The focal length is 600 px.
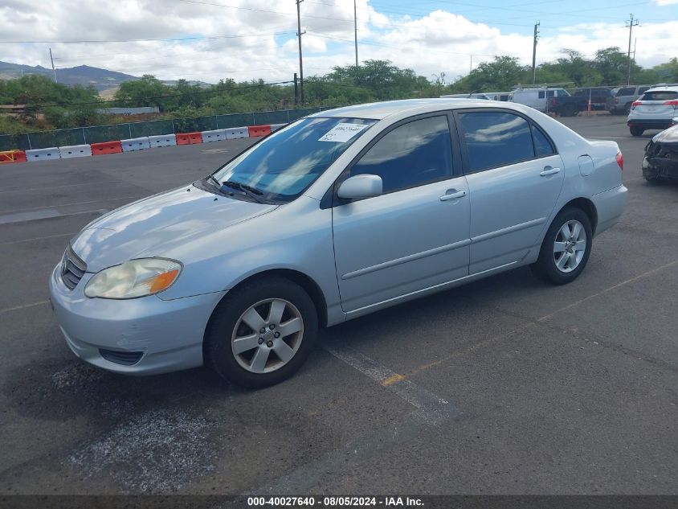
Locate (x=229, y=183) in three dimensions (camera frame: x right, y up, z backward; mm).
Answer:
(-833, 537, -4586)

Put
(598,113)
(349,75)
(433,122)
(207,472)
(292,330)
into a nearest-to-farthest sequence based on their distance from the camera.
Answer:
1. (207,472)
2. (292,330)
3. (433,122)
4. (598,113)
5. (349,75)

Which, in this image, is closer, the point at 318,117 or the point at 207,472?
the point at 207,472

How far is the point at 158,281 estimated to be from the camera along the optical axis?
339 centimetres

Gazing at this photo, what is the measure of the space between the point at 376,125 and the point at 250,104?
149 ft

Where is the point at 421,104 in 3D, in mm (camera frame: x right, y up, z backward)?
(644, 1168, -4718)

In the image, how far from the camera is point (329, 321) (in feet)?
13.3

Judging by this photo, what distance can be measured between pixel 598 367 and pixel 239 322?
7.60 ft

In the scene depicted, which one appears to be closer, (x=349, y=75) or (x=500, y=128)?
(x=500, y=128)

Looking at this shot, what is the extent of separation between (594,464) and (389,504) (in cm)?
104

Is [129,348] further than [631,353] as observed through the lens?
No

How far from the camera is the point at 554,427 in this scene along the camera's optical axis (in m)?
3.26

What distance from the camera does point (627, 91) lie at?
3296 cm

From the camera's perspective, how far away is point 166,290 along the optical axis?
338cm

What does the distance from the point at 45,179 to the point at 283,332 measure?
14037 millimetres

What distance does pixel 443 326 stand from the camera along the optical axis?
4.67 m

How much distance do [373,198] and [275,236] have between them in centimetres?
81

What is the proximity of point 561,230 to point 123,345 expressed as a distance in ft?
12.3

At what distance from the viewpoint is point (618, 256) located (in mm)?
6275

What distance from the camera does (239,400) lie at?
365 centimetres

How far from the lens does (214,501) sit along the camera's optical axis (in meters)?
2.76

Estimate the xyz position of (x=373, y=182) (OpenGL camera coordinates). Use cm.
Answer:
(22, 46, -386)

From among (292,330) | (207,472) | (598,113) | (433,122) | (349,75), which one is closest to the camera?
(207,472)
